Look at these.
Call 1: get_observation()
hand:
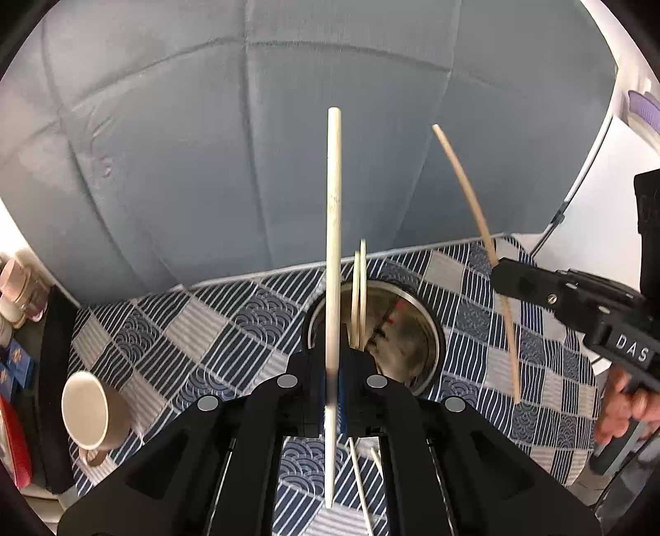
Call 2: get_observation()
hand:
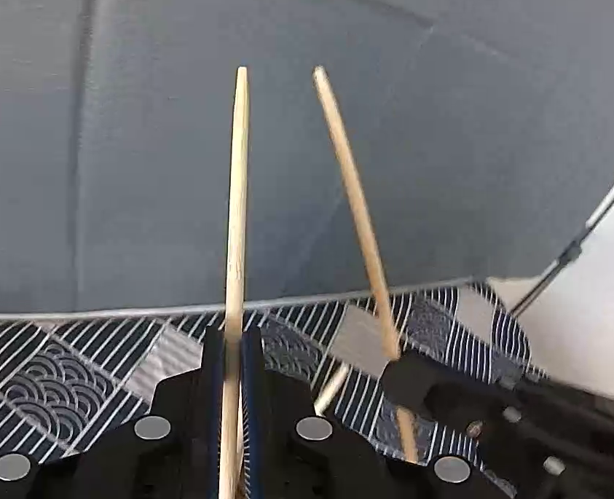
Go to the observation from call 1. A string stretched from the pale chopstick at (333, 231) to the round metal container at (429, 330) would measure 0.139 m.
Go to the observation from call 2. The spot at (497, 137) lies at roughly 0.386 m from the camera.
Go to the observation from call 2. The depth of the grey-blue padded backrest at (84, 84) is 0.199 m.
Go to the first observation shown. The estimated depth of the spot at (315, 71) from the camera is 0.172 m.
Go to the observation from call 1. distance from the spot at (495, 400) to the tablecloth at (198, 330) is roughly 0.449 m
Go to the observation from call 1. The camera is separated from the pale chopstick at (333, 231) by 0.086 m.
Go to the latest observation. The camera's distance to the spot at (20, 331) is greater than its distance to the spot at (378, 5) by 0.085 m.
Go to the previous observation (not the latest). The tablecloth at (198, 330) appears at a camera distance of 0.316 m.
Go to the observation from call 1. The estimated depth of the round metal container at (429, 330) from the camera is 0.184 m.
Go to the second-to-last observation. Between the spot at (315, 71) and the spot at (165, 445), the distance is 0.256 m.
